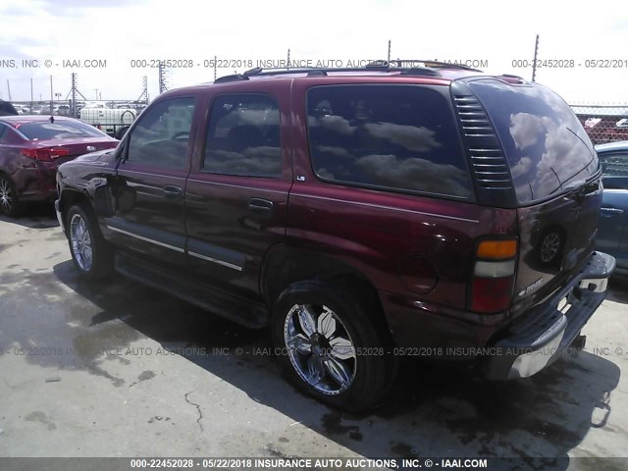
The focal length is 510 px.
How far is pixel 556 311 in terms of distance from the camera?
9.36 ft

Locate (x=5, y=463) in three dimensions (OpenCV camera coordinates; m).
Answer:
(-1.56, 1.16, 2.60)

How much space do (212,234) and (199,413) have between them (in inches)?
46.5

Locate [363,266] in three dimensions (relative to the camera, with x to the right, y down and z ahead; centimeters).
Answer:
(26, 16, 273)

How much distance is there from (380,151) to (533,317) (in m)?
1.20

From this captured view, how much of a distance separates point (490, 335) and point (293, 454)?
119cm

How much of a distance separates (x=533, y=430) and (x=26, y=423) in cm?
288

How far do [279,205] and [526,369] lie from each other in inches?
63.7

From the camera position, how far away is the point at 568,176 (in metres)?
2.92

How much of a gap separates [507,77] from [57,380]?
11.4 ft

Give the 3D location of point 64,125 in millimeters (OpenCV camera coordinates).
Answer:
(-4109, -1816, 8453)

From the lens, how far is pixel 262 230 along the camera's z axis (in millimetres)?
3209

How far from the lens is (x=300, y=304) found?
3078 millimetres

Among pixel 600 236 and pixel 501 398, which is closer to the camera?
pixel 501 398

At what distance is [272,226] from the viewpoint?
315cm

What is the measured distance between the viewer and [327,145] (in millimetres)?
2980

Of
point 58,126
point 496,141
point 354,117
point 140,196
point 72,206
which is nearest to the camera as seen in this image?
point 496,141

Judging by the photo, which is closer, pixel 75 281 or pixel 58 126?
pixel 75 281

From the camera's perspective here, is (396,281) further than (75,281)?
No

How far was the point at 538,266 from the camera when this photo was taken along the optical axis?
2637 millimetres

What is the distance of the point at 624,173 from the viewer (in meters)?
4.88

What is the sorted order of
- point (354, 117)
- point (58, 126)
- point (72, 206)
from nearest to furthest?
point (354, 117)
point (72, 206)
point (58, 126)

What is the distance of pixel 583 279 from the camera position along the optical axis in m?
3.26
